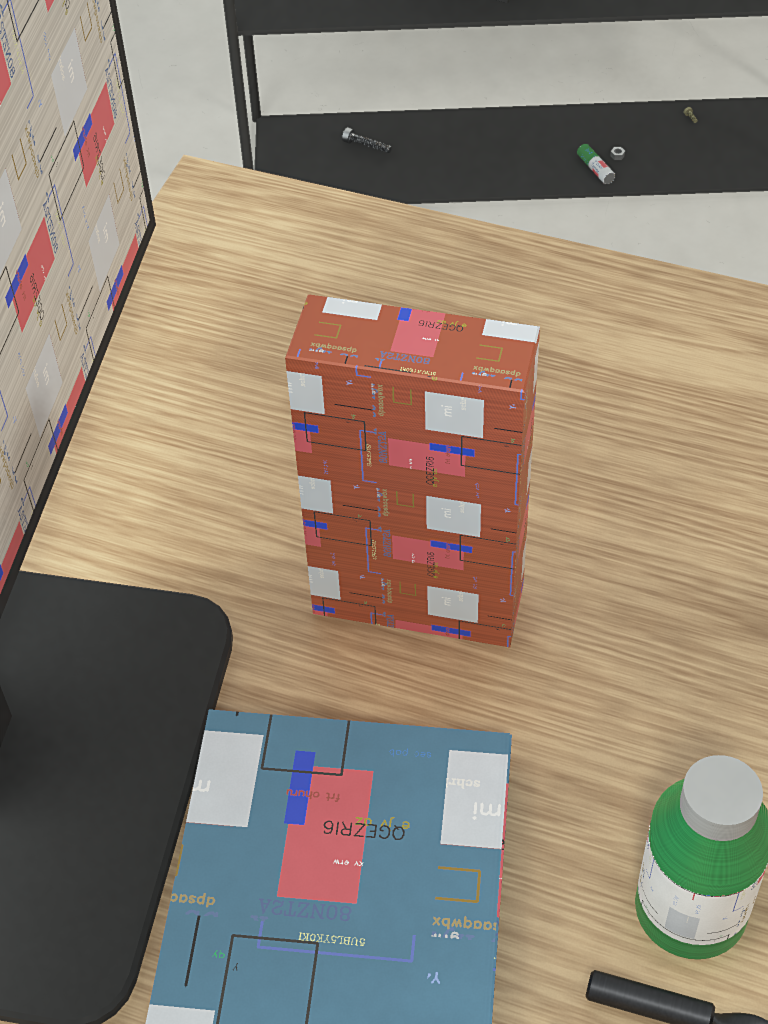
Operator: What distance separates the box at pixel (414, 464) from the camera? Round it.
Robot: 71 centimetres.
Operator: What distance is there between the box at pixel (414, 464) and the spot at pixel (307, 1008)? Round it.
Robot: 23 centimetres.
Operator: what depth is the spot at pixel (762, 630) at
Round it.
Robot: 80 centimetres.
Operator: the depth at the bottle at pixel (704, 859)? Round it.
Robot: 64 centimetres.
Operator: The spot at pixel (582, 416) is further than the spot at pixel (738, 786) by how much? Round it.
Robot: 26 centimetres.
